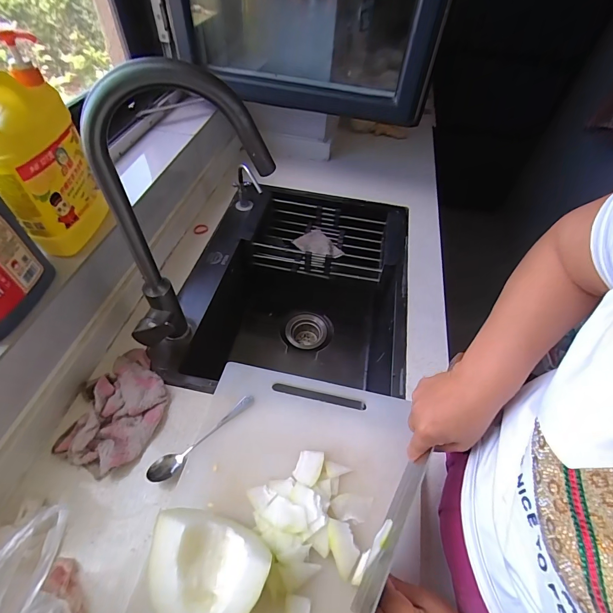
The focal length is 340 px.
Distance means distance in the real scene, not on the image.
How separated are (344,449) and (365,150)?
3.127ft

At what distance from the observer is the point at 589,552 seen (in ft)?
0.64

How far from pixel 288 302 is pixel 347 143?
574 mm

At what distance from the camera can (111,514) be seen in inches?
17.31

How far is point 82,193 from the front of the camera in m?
0.51

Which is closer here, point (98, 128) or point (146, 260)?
point (98, 128)

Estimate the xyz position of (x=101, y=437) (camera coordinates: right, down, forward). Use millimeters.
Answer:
(-291, 186, 485)

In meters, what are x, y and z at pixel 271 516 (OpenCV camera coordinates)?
(-0.043, 0.259, 0.419)

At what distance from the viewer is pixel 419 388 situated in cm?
40.5

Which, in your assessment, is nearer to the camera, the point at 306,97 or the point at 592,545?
the point at 592,545

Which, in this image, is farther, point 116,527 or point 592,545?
point 116,527

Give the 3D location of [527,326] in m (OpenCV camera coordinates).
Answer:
(0.239, 0.022, 0.369)

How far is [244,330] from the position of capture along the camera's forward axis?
1.00 metres

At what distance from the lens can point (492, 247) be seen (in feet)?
5.76

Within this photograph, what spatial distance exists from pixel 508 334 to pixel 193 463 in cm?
43.5

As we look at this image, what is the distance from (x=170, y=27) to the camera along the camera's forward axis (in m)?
0.81

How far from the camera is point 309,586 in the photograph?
0.39 metres

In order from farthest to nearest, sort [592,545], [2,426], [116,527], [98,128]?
[2,426] > [116,527] > [98,128] > [592,545]

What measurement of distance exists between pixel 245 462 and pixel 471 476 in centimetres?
28.6

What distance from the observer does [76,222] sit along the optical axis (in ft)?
1.65

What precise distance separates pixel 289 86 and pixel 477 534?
2.872 ft

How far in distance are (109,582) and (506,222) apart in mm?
1991

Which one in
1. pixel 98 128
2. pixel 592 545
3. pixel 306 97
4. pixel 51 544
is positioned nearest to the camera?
pixel 592 545
